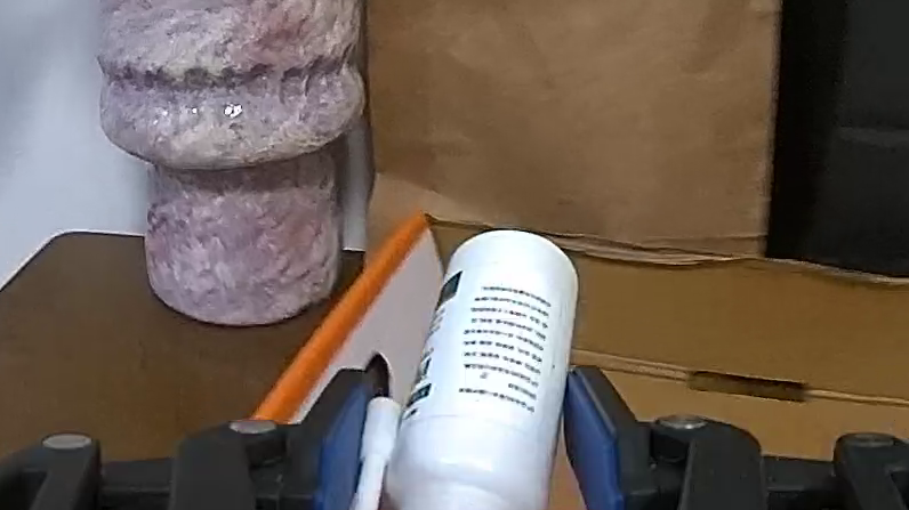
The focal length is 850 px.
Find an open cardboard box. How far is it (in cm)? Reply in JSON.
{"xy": [818, 329], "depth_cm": 36.4}
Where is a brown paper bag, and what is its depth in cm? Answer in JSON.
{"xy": [568, 10], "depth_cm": 39.6}
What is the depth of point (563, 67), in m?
0.403
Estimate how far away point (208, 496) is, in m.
0.082
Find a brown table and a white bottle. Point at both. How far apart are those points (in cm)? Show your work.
Brown table: at (41, 363), depth ≈ 38.2 cm
White bottle: at (487, 387), depth ≈ 12.8 cm
Offset in the image plane ≈ 22.5 cm
Depth offset = 38.2 - 12.8 = 25.4 cm
Straight-line distance = sqrt(offset in the image plane^2 + depth offset^2) = sqrt(22.5^2 + 25.4^2) = 33.9 cm
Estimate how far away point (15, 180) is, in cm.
54.1
